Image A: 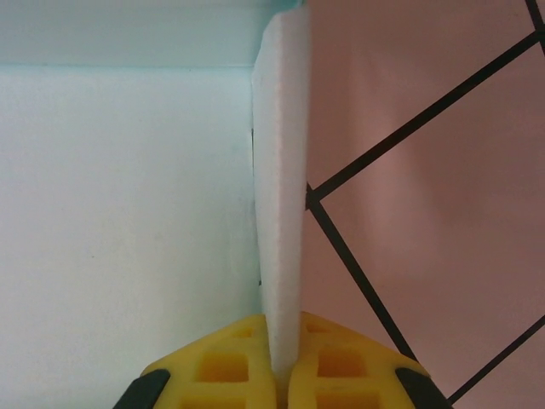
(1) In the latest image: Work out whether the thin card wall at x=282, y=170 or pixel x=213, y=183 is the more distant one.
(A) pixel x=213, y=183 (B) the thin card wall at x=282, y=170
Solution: (A)
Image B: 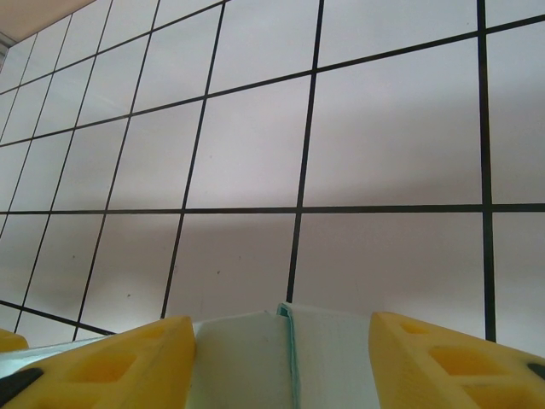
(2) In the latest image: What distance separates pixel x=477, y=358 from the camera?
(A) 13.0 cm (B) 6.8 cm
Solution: (B)
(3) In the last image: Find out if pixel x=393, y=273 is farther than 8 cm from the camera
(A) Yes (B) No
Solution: (A)
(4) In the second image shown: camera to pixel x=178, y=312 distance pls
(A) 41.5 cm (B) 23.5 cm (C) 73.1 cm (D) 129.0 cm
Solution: (B)
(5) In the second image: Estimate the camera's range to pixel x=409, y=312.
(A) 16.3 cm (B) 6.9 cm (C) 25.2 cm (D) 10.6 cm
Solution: (A)
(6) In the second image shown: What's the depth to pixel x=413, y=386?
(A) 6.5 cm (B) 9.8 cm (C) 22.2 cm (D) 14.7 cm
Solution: (A)
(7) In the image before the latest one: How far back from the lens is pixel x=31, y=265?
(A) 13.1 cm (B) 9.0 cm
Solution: (B)
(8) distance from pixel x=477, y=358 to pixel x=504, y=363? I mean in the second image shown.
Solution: 0.6 cm
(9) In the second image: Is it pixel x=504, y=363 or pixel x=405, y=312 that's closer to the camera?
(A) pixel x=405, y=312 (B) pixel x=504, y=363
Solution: (B)
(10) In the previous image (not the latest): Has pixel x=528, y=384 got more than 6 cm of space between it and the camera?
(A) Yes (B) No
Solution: (A)
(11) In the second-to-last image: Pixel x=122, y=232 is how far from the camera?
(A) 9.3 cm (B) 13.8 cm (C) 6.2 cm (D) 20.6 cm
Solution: (A)
